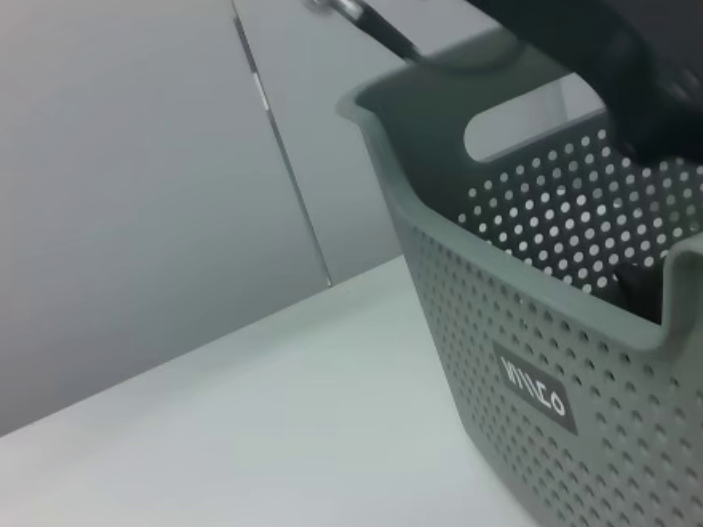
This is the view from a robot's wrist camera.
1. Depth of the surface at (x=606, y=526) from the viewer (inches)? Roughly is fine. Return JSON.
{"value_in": 14}
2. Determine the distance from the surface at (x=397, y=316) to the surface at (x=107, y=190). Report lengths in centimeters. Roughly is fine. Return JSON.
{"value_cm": 27}
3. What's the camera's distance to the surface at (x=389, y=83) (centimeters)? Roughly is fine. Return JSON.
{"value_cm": 48}
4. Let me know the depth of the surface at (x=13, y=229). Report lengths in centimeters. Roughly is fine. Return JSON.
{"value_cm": 78}
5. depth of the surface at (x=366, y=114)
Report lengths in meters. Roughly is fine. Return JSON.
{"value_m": 0.42}
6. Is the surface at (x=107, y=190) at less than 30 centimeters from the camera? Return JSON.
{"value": false}
